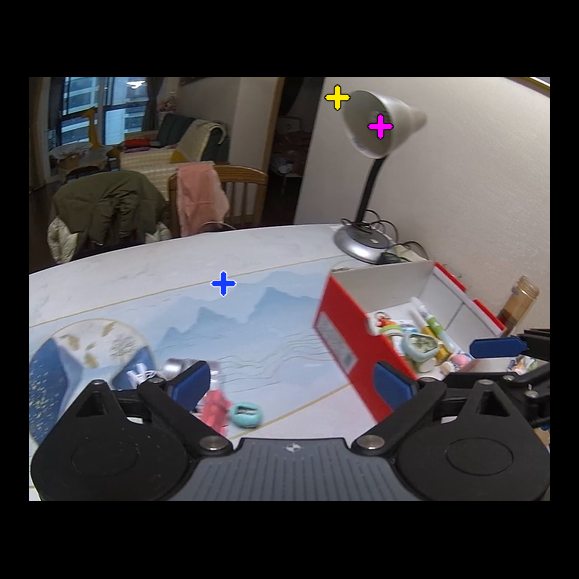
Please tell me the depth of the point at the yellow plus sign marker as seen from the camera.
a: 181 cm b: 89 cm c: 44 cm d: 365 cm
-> b
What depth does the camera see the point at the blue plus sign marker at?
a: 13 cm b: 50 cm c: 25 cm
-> b
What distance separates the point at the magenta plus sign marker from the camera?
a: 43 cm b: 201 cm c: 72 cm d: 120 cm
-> a
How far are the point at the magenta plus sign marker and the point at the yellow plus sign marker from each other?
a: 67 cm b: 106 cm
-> a
